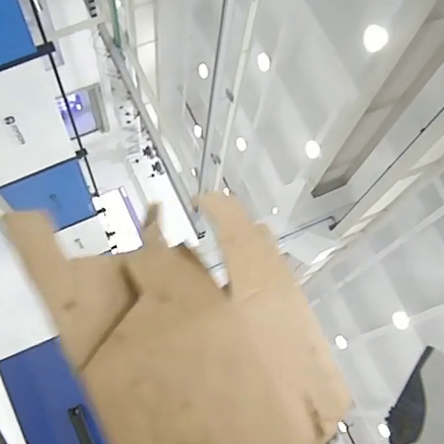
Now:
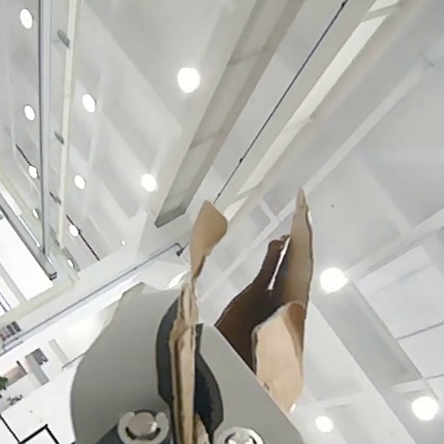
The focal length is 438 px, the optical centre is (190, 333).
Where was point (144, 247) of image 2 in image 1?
[295, 217]
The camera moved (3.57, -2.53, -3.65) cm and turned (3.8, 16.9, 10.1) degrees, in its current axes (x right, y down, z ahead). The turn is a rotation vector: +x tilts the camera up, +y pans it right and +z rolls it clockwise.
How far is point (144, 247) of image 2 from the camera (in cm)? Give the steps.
Same point in image 1: (295, 217)
Lens distortion: small
Corrected for the turn = (295, 217) rotated by (-3.8, -16.9, -10.1) degrees = (145, 245)
Parallax in y = 245 - 247 = -2 px, too small to triangulate
Depth: about 636.6 cm
